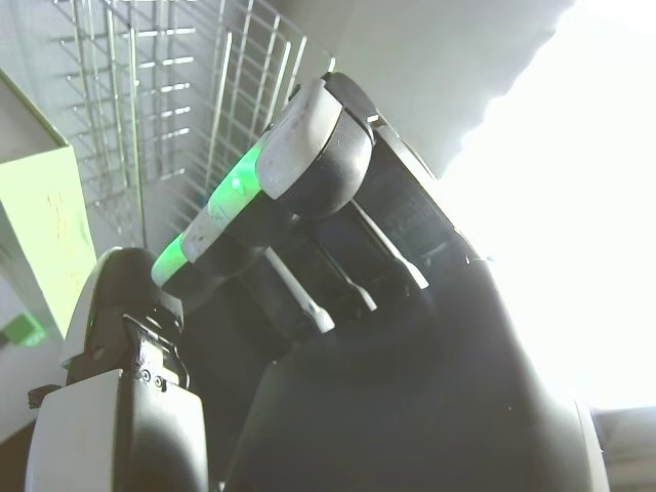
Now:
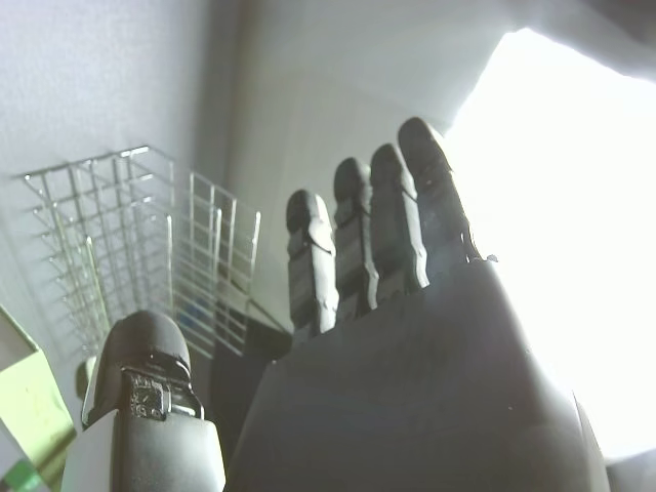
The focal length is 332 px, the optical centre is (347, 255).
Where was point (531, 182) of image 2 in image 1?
[640, 98]
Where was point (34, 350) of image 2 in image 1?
[61, 144]
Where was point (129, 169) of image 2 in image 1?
out of view
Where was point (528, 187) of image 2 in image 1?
[634, 103]
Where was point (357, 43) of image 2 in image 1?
out of view
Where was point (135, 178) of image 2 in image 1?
out of view
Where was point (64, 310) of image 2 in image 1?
[78, 150]
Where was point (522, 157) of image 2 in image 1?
[641, 63]
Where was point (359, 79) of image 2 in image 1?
out of view
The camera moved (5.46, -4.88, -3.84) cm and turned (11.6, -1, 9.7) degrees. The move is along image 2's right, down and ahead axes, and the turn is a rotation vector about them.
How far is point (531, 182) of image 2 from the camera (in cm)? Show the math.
In image 1: (640, 98)
Lens distortion: too large to triangulate
Depth ≈ 36.9 cm
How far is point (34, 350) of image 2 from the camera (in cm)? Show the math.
In image 1: (61, 144)
Lens distortion: small
With the camera's turn undone = (61, 144) rotated by (-11.6, 1, -9.7) degrees = (71, 262)
Shift in y = 262 − 350 = -88 px
Pixels from centre = 262 − 255 = 7 px
Depth = (focal length × move down − pixels from centre × move ahead) ÷ shift = (332 × (-4.88) − 7 × (-3.84)) ÷ (-88) = (-1620.16 − (-26.88)) ÷ (-88) = -1593.28 ÷ (-88) = 18.1 cm
